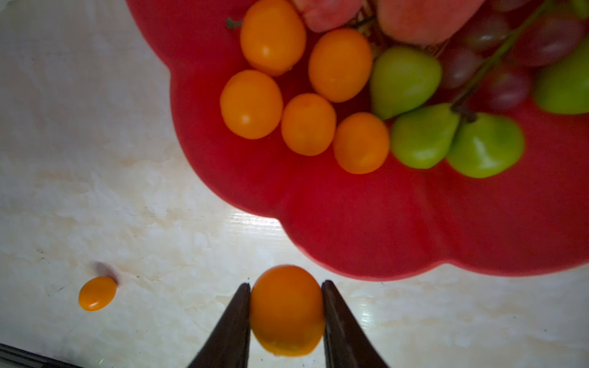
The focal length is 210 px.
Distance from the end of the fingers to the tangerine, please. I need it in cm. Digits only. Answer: 1.7
